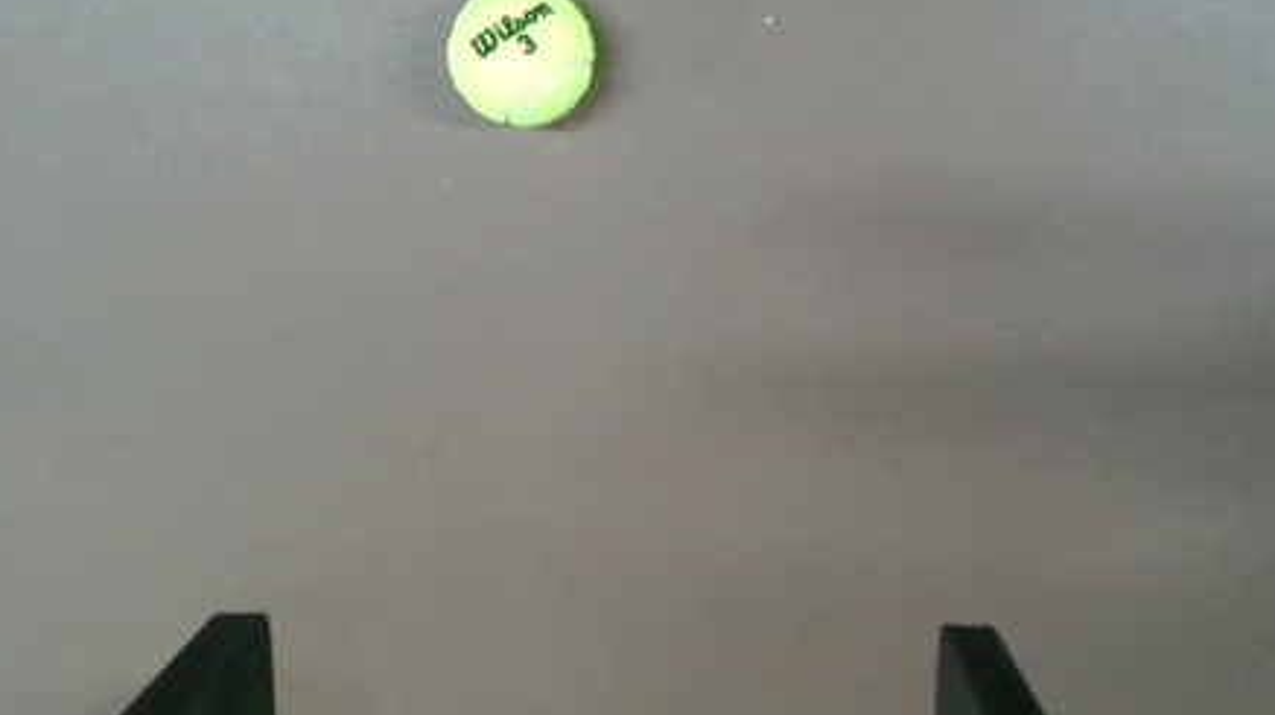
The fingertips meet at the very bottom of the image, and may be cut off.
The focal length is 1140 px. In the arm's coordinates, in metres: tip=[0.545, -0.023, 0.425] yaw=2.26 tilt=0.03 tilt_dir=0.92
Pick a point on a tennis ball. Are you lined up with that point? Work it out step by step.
Tennis ball: pixel (523, 51)
Going straight down, the gripper lands at: (652, 280)
Offset right in the image ≈ -0.054 m
Offset up in the image ≈ 0.115 m
Image right, in the arm's axes = (cos(yaw), sin(yaw)) = (cos(2.26), sin(2.26)) = (-0.636, 0.772)
Image up, in the arm's axes = (-sin(yaw), cos(yaw)) = (-0.772, -0.636)
Move = offset right · image right + offset up · image up = -0.054 · (-0.636, 0.772) + 0.115 · (-0.772, -0.636) = (-0.054, -0.115) m
New position = tip + move = (0.545, -0.023) + (-0.054, -0.115) = (0.491, -0.138) m
Length of the move = √((-0.054)² + (-0.115)²) = 0.127 m
Lined up (within 0.02 m)? 0.127 ≥ 0.02, so no
